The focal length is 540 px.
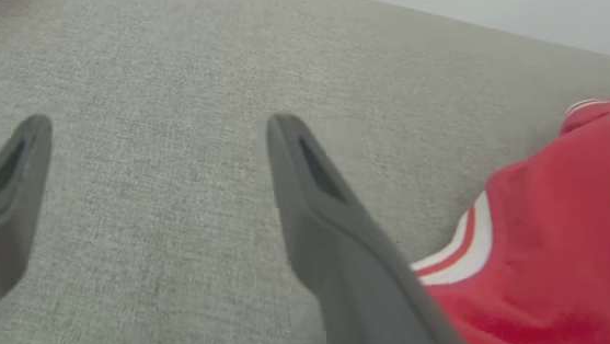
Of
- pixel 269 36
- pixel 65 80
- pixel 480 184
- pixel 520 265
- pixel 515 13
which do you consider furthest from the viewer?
pixel 515 13

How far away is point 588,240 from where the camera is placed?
8.67 inches

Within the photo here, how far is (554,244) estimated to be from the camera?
8.42 inches

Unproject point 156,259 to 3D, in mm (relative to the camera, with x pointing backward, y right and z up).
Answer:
(-195, -55, -33)

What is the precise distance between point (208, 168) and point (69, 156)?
0.202ft

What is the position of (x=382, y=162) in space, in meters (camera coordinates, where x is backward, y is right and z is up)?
(-0.275, 0.035, 0.005)

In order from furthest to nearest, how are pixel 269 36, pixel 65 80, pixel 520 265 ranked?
pixel 269 36 → pixel 65 80 → pixel 520 265

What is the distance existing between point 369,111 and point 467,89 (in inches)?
3.45

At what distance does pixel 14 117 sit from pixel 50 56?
0.053 meters

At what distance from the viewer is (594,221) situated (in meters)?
0.225

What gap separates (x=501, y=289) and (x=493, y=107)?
17.5cm

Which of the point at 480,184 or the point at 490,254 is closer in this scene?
the point at 490,254

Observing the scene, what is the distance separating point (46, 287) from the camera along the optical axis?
0.172m

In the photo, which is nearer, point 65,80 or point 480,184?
point 65,80

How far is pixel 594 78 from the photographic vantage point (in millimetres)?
447

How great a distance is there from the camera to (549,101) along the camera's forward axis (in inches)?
15.23

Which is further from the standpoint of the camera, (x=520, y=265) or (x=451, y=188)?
(x=451, y=188)

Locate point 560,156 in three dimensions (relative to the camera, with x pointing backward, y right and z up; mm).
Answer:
(-240, 97, 7)

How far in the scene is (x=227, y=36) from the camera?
0.321 metres

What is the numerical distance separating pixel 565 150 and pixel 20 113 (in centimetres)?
22.9

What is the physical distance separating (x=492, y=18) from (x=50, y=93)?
57.9 cm

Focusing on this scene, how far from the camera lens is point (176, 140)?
0.783 ft

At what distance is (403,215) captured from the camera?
0.253 meters
